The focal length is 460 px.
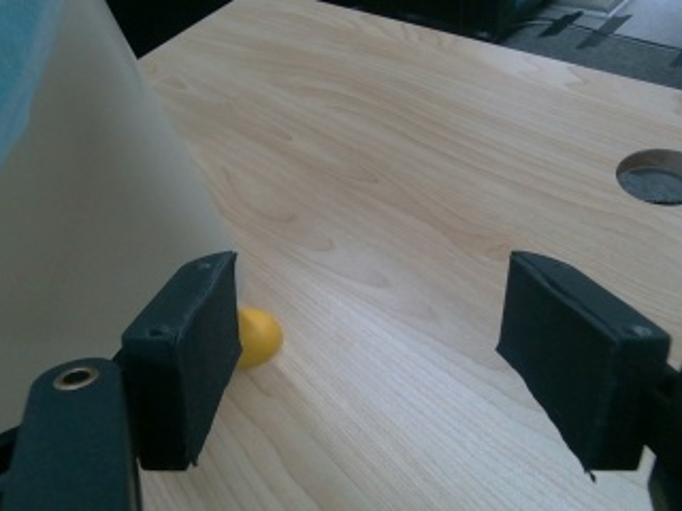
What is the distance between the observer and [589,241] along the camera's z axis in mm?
271

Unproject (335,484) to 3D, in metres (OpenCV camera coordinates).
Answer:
(-0.003, 0.111, 0.222)

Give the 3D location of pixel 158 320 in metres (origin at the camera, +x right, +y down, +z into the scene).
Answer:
(-0.029, 0.010, 0.074)

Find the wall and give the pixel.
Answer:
[52,277]

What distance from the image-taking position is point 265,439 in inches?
9.54

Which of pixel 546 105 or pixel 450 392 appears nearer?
pixel 450 392

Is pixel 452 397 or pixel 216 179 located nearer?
pixel 452 397

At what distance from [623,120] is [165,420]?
0.356m

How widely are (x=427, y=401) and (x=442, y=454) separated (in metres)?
0.026

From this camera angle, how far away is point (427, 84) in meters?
0.399

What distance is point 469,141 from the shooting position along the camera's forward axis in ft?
1.129

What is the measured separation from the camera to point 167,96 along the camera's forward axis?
0.493 m

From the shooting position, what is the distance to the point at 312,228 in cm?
32.6

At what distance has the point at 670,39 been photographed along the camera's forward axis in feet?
4.526

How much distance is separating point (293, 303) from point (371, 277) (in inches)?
2.05

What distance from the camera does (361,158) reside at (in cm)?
35.9

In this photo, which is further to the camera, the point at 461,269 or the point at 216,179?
the point at 216,179

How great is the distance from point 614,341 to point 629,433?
0.65 inches
